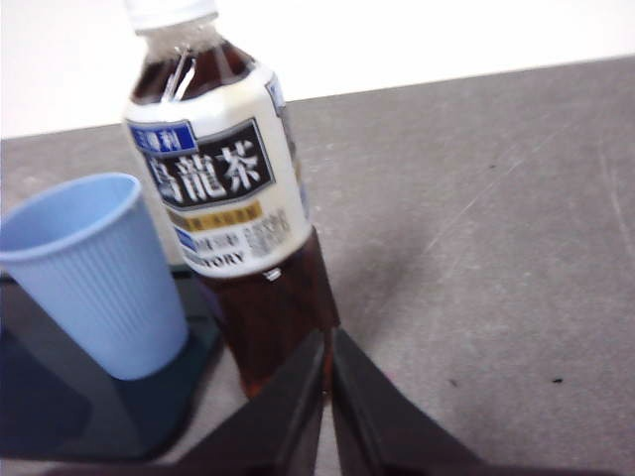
1. Direction in the image for moving the blue cup to the dark tray seen at column 64, row 411? Answer up or down.
down
2. Looking at this image, if the gripper moves 0.03 metres forward, will the fingertips stop short of the bottle?
Yes.
3. Does the dark tray seen at column 64, row 411 appear to the left or to the right of the bottle in the frame?
left
4. Going by the image alone, is the bottle on the right or the left of the blue cup?
right
5. Does moving the bottle to where the dark tray seen at column 64, row 411 is mean moving it farther from the camera or closer to the camera?
farther
